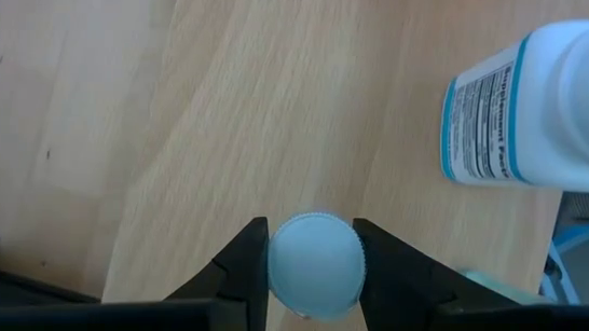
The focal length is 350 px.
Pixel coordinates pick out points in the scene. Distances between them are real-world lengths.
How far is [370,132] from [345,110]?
1.5 centimetres

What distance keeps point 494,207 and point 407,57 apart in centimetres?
8.0

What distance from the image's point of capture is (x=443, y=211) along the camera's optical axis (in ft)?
0.532

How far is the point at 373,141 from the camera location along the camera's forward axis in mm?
163

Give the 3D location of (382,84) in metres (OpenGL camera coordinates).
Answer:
(0.040, 0.037, -0.164)

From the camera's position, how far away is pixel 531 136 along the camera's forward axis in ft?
0.338

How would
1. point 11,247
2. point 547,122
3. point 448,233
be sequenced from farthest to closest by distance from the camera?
1. point 11,247
2. point 448,233
3. point 547,122

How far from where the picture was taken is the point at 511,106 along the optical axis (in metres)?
0.111

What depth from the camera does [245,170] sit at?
0.530 ft

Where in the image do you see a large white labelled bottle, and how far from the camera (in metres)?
[536, 113], 0.101 metres

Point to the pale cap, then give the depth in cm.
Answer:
[317, 265], 8.8 cm

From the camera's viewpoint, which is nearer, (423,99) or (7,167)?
(423,99)

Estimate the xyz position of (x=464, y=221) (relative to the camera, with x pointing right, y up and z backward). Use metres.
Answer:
(0.078, -0.026, -0.162)

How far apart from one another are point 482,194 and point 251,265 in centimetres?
13.2

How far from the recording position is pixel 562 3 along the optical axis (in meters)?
0.165

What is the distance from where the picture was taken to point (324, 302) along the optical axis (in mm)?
87

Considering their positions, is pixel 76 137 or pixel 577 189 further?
pixel 76 137

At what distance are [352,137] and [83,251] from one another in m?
0.172

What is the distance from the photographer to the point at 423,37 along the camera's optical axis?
0.541 feet
